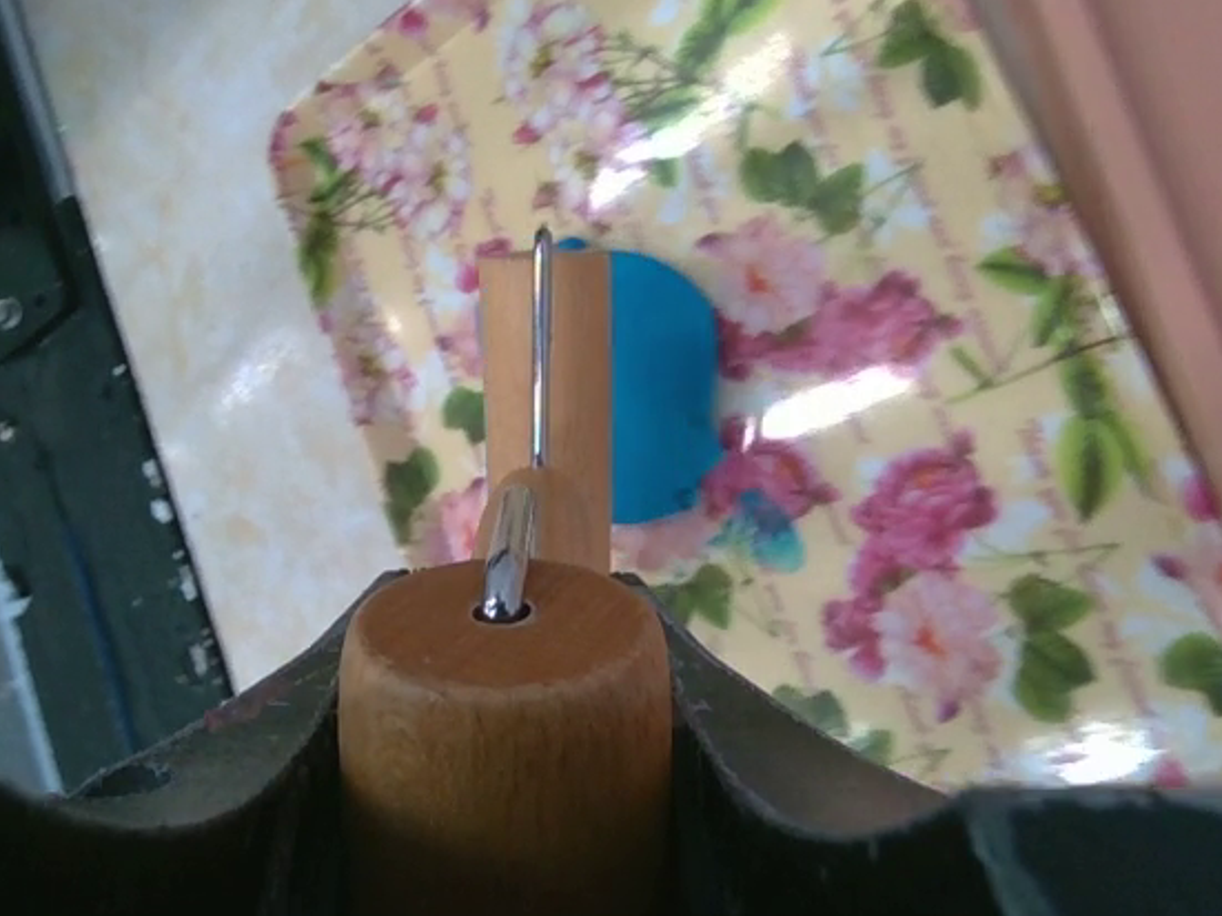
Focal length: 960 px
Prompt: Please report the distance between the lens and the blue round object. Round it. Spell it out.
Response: twenty-eight centimetres

